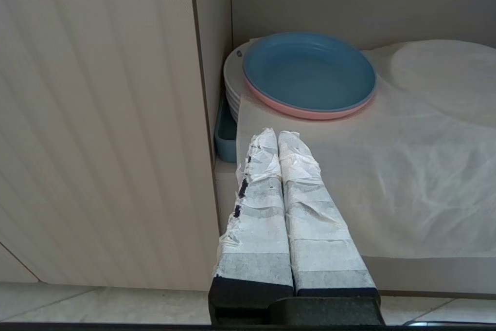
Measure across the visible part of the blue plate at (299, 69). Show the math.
Physical span ≈ 18.7 cm
Endpoints: (244, 58), (375, 84)
Span in the image = √((375 − 244)² + (84 − 58)²) = 134 px
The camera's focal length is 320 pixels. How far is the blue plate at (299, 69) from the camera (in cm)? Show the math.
Depth = focal length × physical span ÷ span in the image = 320 × 18.7 ÷ 134 = 44.7 cm
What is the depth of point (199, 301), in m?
0.694
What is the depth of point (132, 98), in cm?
31.6
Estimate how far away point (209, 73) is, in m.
0.343
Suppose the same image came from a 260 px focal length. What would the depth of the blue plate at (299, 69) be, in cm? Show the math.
Depth = focal length × physical span ÷ span in the image = 260 × 18.7 ÷ 134 = 36.3 cm
